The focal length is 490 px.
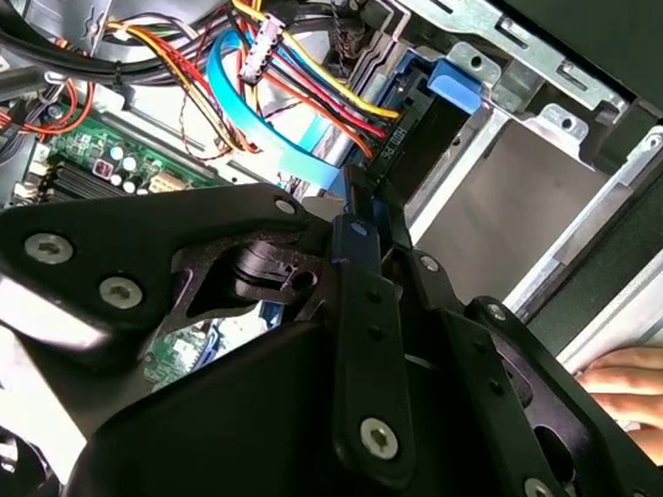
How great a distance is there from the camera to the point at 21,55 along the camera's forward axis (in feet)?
0.682

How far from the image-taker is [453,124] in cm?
16.0

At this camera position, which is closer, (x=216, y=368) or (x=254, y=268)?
(x=216, y=368)

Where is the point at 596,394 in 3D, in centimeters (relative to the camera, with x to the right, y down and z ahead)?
(20.8, 11.5, 38.2)

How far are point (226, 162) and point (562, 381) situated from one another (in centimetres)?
25.4

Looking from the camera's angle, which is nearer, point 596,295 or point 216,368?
point 216,368

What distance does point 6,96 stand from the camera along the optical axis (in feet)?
0.775

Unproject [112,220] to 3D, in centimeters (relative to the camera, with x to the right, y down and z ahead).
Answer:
(-3.7, -0.5, 8.1)

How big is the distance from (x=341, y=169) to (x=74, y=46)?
0.167m

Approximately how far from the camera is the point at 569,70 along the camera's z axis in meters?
0.138

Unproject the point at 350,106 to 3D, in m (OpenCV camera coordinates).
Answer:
(0.006, -0.046, 0.155)

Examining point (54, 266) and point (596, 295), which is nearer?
point (54, 266)

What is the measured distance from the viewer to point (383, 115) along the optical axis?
0.507 ft

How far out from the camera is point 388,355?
3.20 inches

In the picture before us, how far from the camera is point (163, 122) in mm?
306

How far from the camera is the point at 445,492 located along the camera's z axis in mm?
71

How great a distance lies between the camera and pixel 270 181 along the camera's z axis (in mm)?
316

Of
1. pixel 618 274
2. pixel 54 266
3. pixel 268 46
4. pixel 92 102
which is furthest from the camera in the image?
pixel 92 102

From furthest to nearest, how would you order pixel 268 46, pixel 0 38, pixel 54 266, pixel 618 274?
pixel 0 38
pixel 618 274
pixel 268 46
pixel 54 266

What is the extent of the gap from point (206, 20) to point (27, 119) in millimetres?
116

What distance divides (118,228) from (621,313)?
0.401m

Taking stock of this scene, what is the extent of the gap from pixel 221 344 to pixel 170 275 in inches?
12.14

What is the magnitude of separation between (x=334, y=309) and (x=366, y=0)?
203 mm
